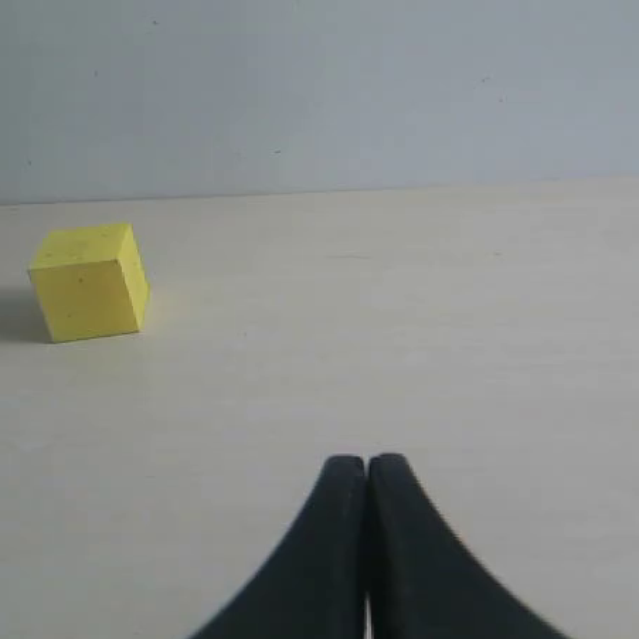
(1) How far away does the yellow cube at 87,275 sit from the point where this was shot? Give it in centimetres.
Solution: 47.4 cm
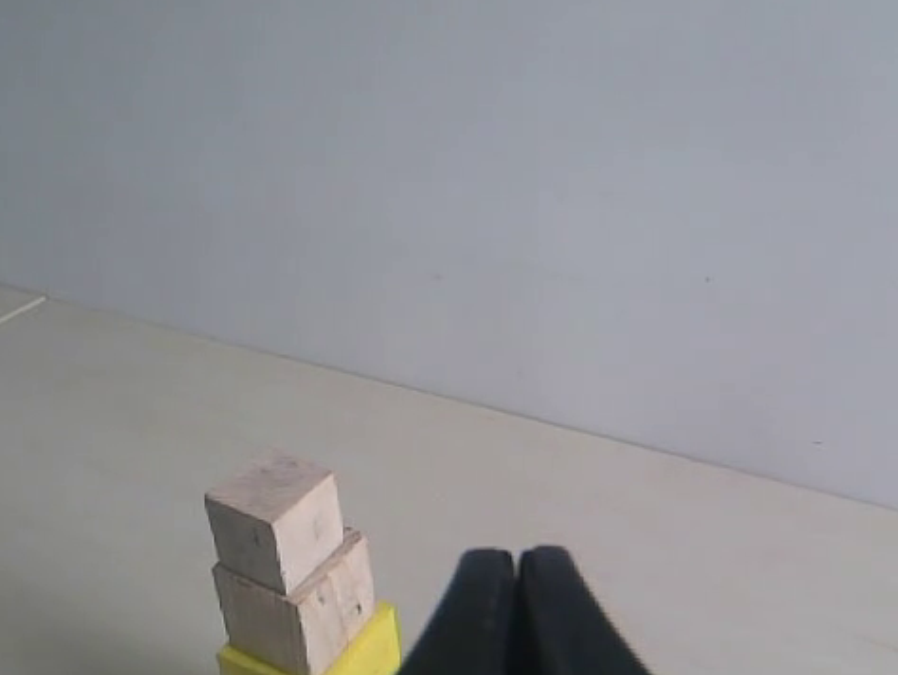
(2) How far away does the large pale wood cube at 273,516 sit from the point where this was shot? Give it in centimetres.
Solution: 37.6 cm
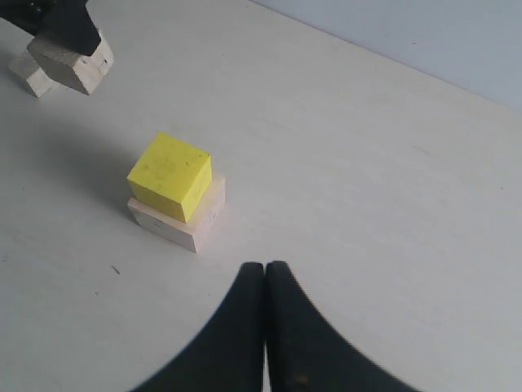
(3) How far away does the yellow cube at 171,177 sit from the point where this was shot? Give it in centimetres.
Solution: 39.5 cm
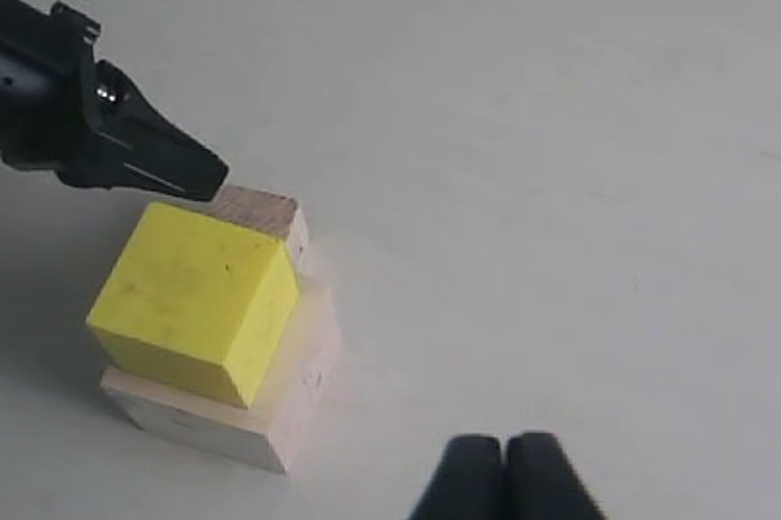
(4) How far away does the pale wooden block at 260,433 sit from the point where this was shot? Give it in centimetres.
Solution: 43.4 cm
